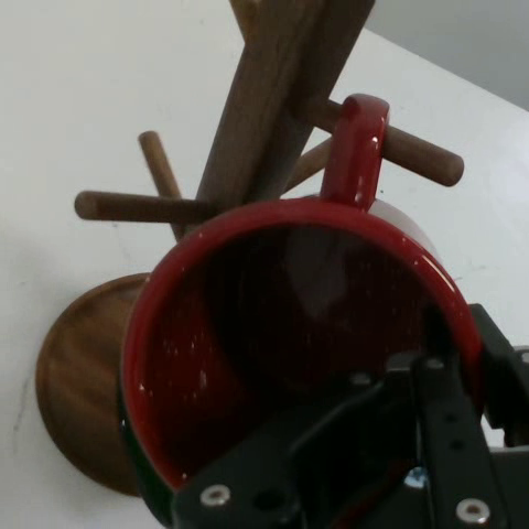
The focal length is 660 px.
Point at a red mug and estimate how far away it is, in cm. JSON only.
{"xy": [288, 294], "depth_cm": 24.5}
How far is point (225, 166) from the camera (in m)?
0.227
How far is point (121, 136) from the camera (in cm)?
50.4
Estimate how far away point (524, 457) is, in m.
0.122
